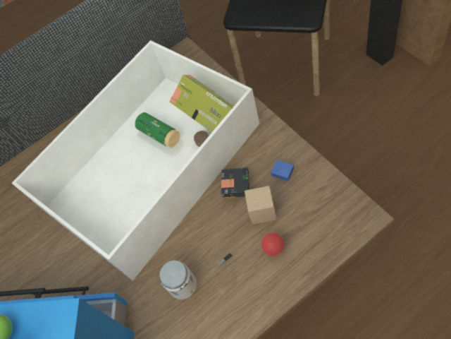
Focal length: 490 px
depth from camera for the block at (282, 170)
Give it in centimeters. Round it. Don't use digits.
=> One hundred thirty-nine centimetres.
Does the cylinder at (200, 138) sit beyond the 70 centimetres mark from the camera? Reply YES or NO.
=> YES.
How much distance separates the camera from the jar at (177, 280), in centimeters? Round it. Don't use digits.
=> One hundred twenty centimetres.
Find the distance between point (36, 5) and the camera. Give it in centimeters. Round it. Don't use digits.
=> Three hundred twenty-four centimetres.
